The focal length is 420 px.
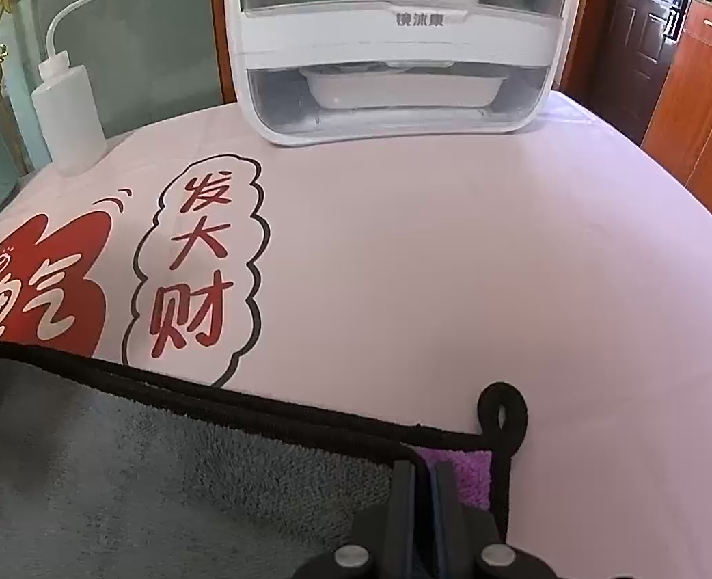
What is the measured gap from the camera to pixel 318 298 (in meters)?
0.204

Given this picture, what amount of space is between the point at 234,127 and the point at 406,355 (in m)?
0.299

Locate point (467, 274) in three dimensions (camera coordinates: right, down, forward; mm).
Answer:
(57, -9, 211)

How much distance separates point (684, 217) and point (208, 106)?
51.3 cm

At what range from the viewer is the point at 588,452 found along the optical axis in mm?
139

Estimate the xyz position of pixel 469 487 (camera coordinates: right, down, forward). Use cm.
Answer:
(3.7, 6.7, 12.6)

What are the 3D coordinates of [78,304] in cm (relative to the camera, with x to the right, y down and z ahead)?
(-17.1, 0.1, 21.6)

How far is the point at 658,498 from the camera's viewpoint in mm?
120

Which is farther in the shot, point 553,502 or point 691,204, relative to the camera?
point 691,204

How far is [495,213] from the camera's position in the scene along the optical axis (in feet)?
0.822

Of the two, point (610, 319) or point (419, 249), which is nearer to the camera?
point (610, 319)

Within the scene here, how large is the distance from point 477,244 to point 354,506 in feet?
0.522

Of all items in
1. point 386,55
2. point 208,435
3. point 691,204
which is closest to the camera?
point 208,435

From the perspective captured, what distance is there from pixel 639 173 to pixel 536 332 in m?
0.245

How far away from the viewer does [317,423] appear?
0.148 meters

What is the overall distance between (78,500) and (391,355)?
152 mm

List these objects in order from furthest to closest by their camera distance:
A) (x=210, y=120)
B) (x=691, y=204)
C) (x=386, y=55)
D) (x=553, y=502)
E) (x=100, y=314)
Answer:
1. (x=210, y=120)
2. (x=691, y=204)
3. (x=386, y=55)
4. (x=100, y=314)
5. (x=553, y=502)

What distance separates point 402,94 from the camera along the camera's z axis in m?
0.309

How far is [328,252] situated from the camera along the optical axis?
0.745 ft

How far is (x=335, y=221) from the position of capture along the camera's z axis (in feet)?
0.812

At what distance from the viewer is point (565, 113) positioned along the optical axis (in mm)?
396

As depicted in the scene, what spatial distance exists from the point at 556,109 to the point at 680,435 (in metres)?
0.384
